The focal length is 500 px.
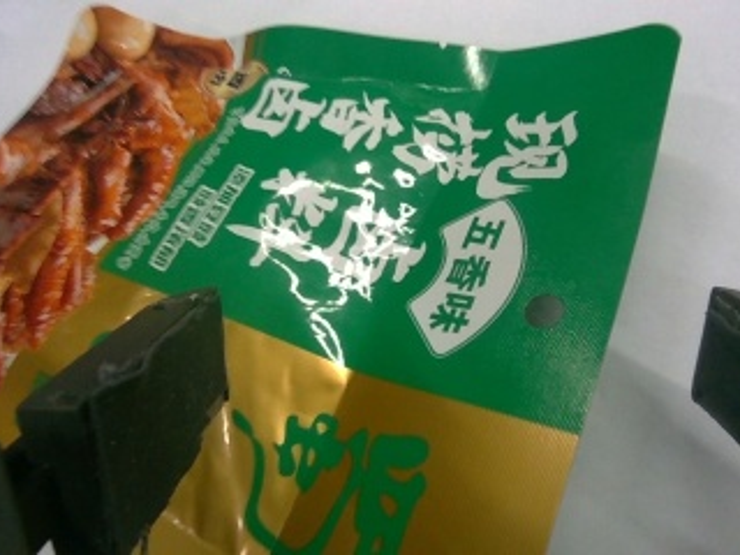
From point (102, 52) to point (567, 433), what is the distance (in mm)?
215

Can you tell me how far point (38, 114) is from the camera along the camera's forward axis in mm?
204

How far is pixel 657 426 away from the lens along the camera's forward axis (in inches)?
4.11

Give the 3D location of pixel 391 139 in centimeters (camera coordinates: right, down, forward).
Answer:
(0.6, -3.9, 14.1)

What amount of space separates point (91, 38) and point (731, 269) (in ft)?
0.780

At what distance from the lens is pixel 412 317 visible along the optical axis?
0.375 ft

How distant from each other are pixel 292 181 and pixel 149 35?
112 millimetres

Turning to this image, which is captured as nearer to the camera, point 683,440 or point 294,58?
point 683,440

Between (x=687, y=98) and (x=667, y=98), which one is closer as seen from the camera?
(x=667, y=98)

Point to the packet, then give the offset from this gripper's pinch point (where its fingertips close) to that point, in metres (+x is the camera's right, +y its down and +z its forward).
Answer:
[389, 264], offset (-0.014, -0.010, 0.014)

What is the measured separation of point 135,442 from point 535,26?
7.32 inches

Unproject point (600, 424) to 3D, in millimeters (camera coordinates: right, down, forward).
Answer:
(51, 33, 108)

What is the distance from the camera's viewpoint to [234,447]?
0.375 ft

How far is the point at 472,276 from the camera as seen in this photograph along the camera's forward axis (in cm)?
11.2

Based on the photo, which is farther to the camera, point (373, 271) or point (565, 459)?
point (373, 271)

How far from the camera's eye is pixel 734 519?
9.3cm

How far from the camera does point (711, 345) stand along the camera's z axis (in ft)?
0.255

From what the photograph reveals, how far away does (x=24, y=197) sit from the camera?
0.174m
